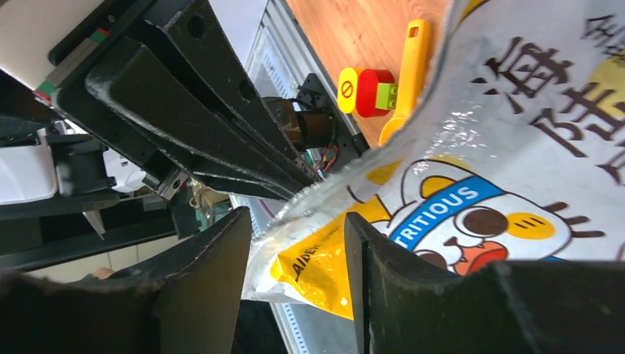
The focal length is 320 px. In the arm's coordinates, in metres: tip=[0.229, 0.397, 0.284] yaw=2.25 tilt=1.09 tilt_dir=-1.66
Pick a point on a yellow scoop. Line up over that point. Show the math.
Yellow scoop: pixel (419, 31)
Where the gripper would land: (377, 194)
Gap right in the picture ≈ -0.113 m (measured parallel to the ground, though from here the point appears right of the landing spot)
Gap up in the picture ≈ 0.130 m
Picture right, in the arm's axes = (cos(yaw), sin(yaw)) = (cos(2.25), sin(2.25)) = (-0.628, 0.778)
Picture up, in the arm's axes = (-sin(yaw), cos(yaw)) = (-0.778, -0.628)
Move = gap right * picture right + gap up * picture up = -0.113 * (-0.628, 0.778) + 0.130 * (-0.778, -0.628) = (-0.030, -0.170) m
Goal = tip + move = (0.229, 0.397) + (-0.030, -0.170) = (0.199, 0.227) m
Distance to move = sqrt((-0.030)^2 + (-0.170)^2) = 0.173 m
Lined up before the move (within 0.02 m)? 0.173 >= 0.02, so no
